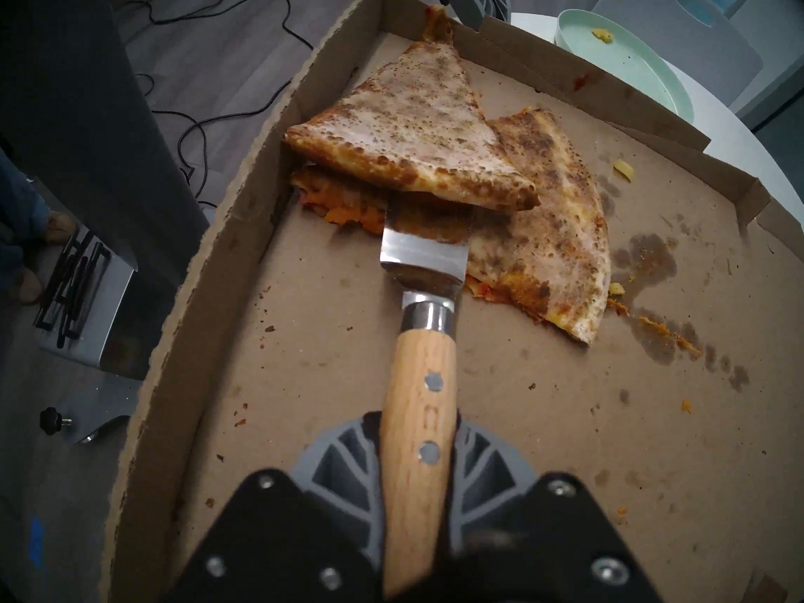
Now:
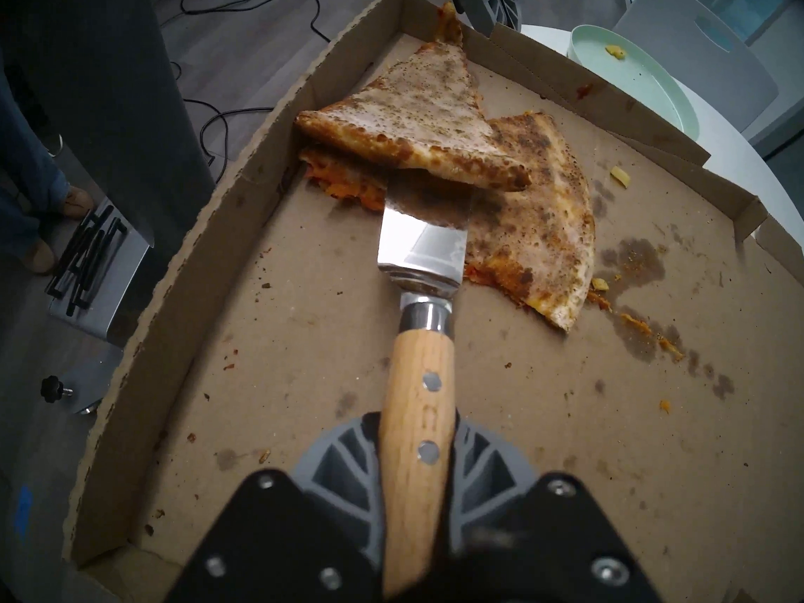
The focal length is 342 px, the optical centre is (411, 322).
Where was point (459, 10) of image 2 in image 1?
[443, 2]
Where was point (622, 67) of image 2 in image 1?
[610, 50]
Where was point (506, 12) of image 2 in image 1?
[495, 2]
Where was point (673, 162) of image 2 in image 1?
[673, 149]
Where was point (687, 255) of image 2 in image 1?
[695, 246]
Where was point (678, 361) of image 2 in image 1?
[695, 358]
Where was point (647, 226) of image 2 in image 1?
[654, 219]
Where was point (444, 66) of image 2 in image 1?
[437, 64]
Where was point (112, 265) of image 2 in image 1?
[100, 293]
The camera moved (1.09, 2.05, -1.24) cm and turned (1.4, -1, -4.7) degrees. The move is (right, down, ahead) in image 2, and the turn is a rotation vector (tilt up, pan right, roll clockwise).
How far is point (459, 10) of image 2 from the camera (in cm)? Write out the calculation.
In image 1: (443, 2)
Lens distortion: too large to triangulate
Depth ≈ 26.8 cm
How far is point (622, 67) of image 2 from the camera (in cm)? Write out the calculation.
In image 1: (610, 50)
Lens distortion: too large to triangulate
Depth ≈ 35.4 cm
